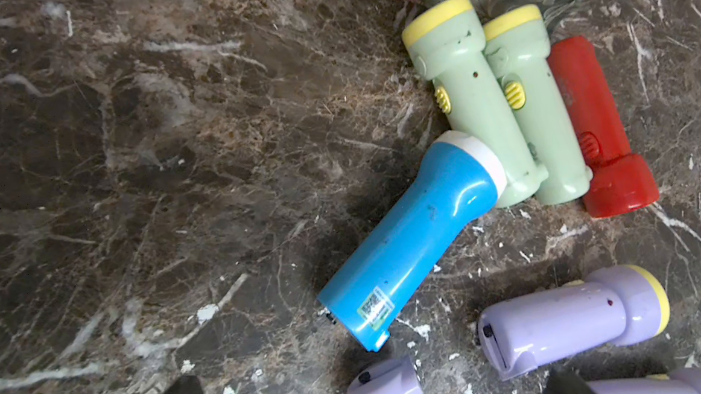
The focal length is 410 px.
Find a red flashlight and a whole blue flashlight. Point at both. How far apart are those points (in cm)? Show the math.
Red flashlight: at (622, 189), depth ≈ 27.1 cm
Whole blue flashlight: at (461, 179), depth ≈ 21.5 cm
Difference in the image plane ≈ 12.1 cm
Depth difference = 27.1 - 21.5 = 5.6 cm
Distance = sqrt(difference in the image plane^2 + depth difference^2) = sqrt(12.1^2 + 5.6^2) = 13.3 cm
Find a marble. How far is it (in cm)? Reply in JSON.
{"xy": [119, 116], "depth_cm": 19.6}
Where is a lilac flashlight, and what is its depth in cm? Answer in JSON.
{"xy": [537, 327], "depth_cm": 22.6}
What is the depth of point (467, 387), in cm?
24.1
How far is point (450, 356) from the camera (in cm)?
24.1
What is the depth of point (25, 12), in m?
0.188
